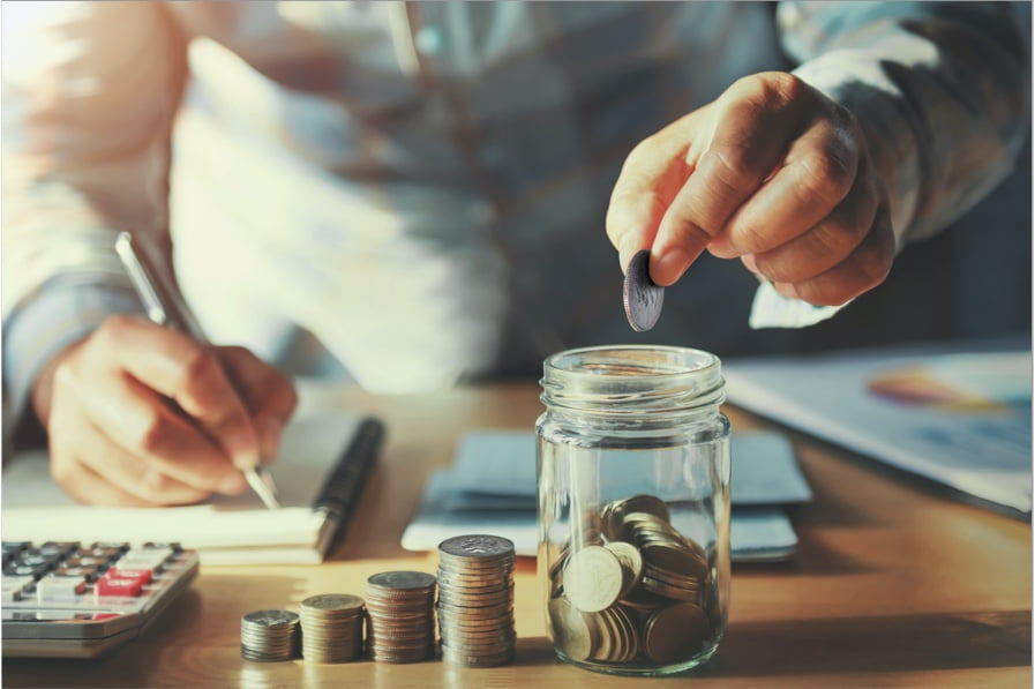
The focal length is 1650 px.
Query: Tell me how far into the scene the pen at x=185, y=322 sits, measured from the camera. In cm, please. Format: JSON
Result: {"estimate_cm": 73.8}
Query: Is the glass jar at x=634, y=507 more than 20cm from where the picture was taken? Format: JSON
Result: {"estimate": true}
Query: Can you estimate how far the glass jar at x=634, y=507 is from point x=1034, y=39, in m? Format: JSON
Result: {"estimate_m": 0.419}
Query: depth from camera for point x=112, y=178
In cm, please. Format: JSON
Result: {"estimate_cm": 84.4}
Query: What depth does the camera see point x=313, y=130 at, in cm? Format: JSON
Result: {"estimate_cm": 108.5}
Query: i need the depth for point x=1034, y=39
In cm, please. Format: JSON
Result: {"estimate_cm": 85.6}
